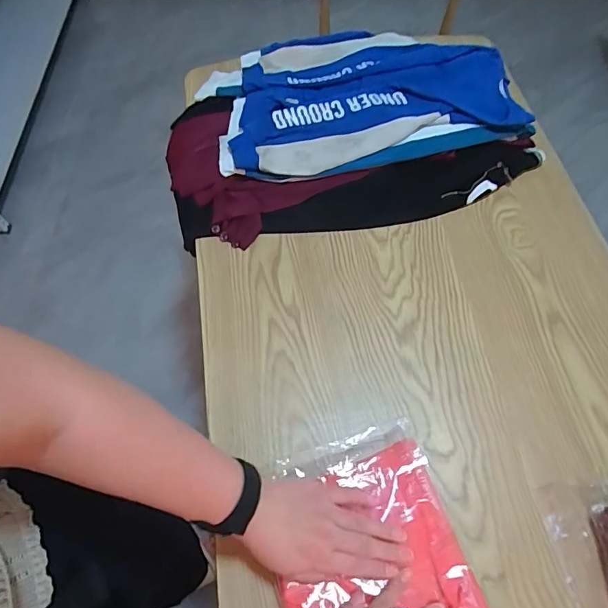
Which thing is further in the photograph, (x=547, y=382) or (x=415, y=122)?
(x=415, y=122)

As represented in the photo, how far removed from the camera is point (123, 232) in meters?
1.660

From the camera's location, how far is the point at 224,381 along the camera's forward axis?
0.564 metres

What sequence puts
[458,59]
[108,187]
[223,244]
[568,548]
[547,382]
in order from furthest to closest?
[108,187], [458,59], [223,244], [547,382], [568,548]

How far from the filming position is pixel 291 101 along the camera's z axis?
2.367 ft

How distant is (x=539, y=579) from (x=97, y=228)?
1676mm

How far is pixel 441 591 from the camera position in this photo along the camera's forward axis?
1.360ft

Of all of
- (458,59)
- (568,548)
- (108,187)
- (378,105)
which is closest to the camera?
(568,548)

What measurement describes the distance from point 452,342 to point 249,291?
0.284m

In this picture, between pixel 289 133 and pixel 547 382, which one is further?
pixel 289 133

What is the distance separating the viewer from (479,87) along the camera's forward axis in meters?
0.775

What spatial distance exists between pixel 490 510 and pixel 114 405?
413 millimetres

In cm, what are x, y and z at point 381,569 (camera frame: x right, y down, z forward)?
(7.3, 24.9, 41.2)

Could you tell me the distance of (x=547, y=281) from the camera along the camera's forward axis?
2.053 ft

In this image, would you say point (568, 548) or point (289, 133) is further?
point (289, 133)

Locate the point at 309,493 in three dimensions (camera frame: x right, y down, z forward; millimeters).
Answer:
(5, 183, 426)

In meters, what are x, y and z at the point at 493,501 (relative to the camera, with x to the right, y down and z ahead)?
(0.210, 0.219, 0.486)

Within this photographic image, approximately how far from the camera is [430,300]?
0.613 metres

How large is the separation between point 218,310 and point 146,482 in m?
0.317

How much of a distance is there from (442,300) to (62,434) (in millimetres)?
492

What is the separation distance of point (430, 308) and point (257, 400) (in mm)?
265

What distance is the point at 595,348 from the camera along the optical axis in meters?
0.576

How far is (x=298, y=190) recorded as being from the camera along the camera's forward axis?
68.3 centimetres
